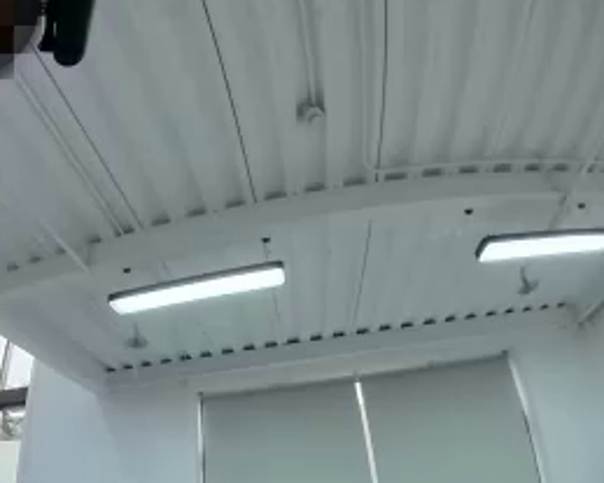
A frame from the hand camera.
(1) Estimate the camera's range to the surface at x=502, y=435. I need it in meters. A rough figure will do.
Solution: 3.16
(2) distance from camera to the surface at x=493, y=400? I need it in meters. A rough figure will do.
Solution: 3.41
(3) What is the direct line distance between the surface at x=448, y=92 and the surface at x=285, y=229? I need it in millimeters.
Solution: 1126
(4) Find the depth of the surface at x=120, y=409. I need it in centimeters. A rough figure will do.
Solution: 327
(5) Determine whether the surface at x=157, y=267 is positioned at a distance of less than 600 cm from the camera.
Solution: yep
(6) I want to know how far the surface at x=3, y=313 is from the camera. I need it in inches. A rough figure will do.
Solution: 84
